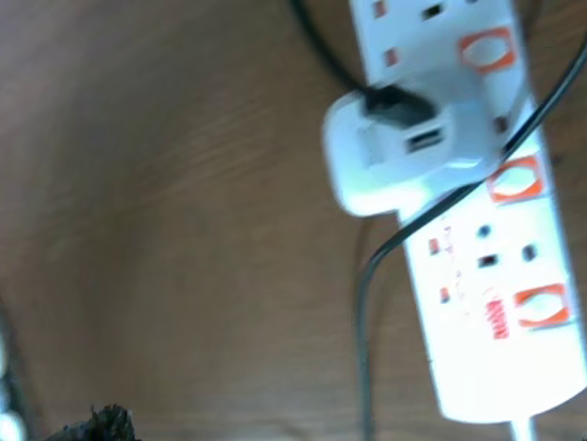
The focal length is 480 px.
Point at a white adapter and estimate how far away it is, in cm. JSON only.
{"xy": [396, 165], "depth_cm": 18.0}
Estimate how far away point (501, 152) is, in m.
0.18
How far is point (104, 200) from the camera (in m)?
0.34
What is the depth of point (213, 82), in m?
0.28
